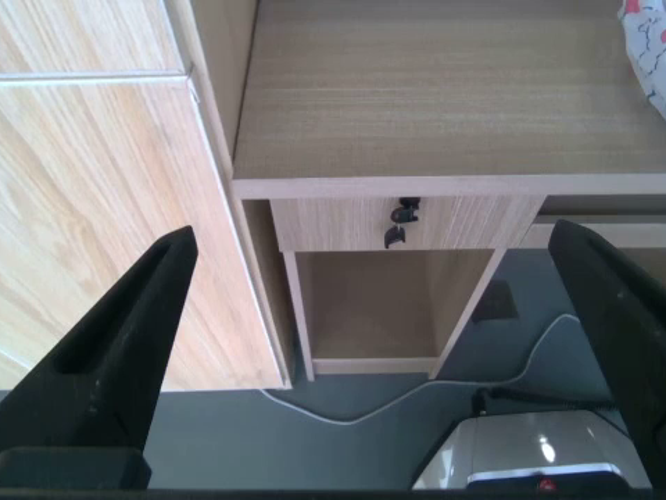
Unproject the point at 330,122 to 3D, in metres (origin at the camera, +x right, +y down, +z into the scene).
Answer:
(-0.002, -0.128, 0.469)

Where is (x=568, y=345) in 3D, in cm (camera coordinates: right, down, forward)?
(55.7, 22.6, 108.2)

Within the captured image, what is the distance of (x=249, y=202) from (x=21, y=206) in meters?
0.225

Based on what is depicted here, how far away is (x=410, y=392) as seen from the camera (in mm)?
1027

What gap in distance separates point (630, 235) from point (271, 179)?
43.3 centimetres

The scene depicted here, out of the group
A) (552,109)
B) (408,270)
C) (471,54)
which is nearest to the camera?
(552,109)

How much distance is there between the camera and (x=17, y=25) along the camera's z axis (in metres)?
0.303

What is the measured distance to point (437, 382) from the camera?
1.040 meters

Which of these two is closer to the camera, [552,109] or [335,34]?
[552,109]

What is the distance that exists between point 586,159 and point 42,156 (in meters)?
0.500

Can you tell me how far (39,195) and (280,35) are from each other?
12.70 inches

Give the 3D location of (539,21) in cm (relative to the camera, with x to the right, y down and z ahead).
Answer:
(25.9, -28.6, 58.0)

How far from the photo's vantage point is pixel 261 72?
51.5 centimetres

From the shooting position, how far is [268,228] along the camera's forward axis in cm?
59.7

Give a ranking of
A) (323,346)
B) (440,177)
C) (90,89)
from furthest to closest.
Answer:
1. (323,346)
2. (440,177)
3. (90,89)

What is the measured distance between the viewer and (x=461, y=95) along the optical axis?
1.627 ft

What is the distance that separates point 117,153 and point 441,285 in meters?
0.667

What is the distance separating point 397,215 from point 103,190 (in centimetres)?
28.7

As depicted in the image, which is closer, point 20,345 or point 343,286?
point 20,345

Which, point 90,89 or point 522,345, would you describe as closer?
point 90,89

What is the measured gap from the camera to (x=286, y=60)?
527 mm

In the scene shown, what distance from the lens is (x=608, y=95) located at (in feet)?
1.634

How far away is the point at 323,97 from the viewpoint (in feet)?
1.611
